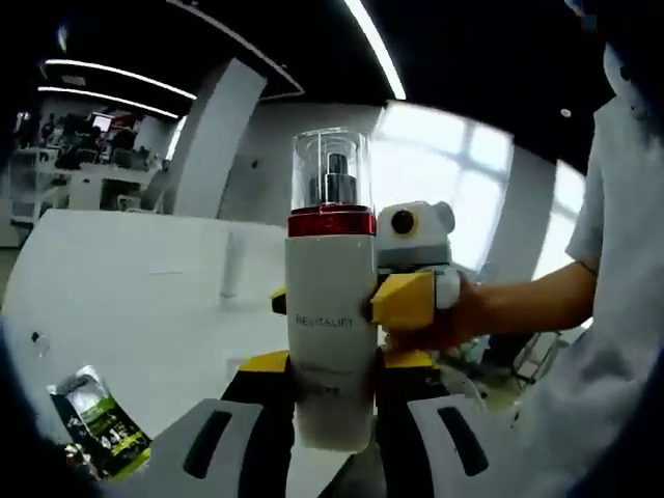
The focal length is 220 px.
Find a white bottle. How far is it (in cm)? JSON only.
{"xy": [330, 253], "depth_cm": 8.3}
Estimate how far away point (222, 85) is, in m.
1.95
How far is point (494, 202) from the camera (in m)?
1.90
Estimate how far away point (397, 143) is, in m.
2.35
